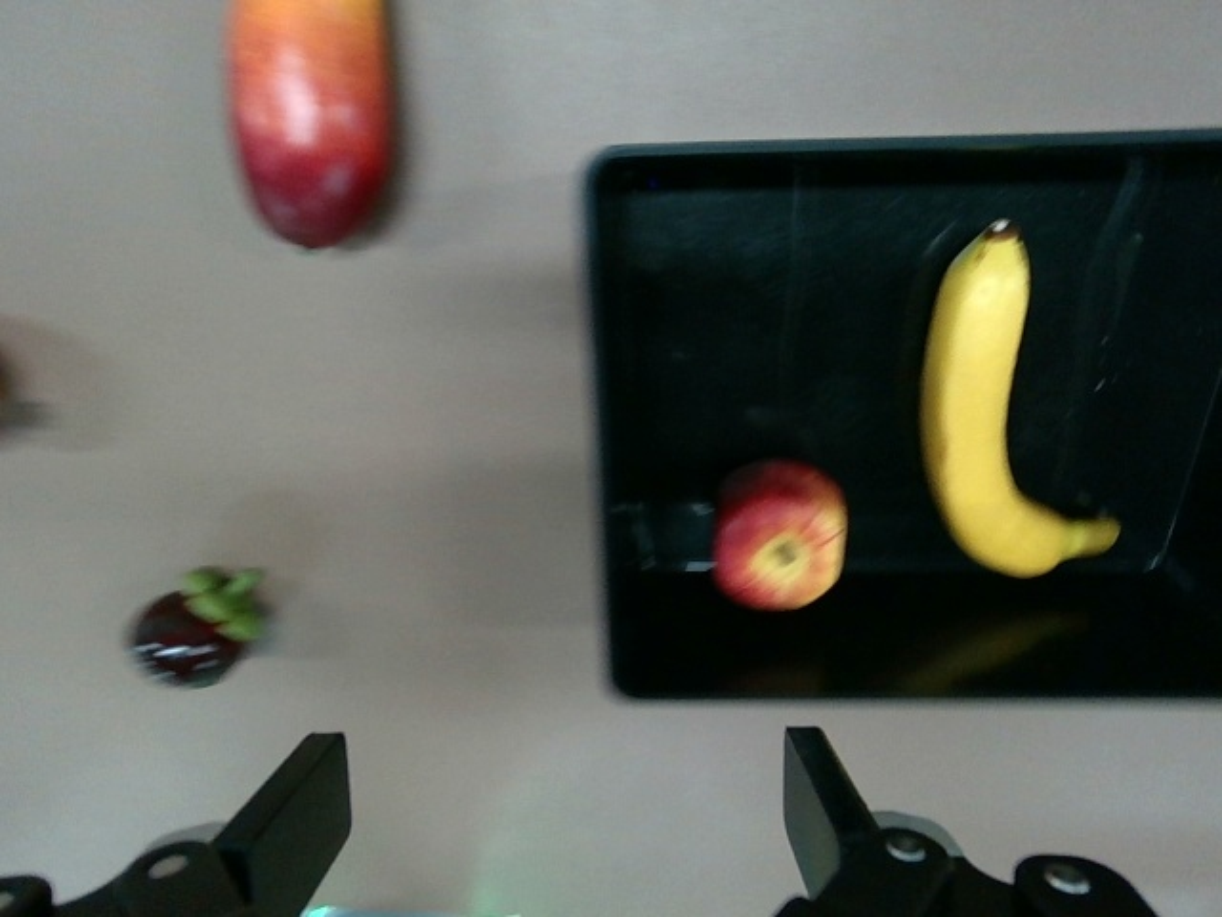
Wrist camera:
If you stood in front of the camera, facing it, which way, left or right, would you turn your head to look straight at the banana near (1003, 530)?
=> left
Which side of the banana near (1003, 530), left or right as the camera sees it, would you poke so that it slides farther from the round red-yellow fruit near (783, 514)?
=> left
